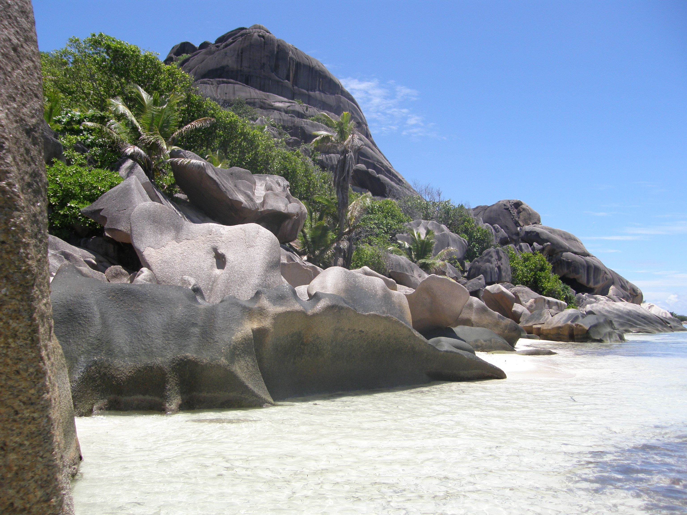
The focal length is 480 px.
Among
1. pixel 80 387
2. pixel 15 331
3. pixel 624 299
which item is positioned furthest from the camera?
pixel 624 299

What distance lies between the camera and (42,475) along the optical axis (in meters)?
1.41

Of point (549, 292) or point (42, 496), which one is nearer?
point (42, 496)

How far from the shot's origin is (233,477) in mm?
2223

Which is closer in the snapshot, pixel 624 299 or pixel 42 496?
pixel 42 496

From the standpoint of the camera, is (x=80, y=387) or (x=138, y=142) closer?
(x=80, y=387)

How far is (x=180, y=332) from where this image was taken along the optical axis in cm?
376

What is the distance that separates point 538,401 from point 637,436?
1.14 meters

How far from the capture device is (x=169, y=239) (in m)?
7.11

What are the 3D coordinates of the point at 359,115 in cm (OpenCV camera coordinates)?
(197, -1705, 5778)

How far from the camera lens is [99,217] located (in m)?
9.75

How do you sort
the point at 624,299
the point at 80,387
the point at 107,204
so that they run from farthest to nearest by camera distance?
1. the point at 624,299
2. the point at 107,204
3. the point at 80,387

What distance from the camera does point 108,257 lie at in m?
10.7

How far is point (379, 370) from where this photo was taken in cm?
479

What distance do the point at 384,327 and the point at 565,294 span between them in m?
32.0

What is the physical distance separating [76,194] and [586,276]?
121ft

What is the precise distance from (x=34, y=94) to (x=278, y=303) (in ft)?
9.28

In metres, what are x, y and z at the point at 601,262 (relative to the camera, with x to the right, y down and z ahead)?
(21.08, 0.43, 39.38)

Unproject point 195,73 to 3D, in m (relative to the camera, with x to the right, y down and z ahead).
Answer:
(-15.36, -19.12, 49.88)

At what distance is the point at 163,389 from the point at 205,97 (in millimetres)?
31401

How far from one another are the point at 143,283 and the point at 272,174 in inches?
865

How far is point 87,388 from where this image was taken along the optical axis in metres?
3.45

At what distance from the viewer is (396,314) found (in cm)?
634
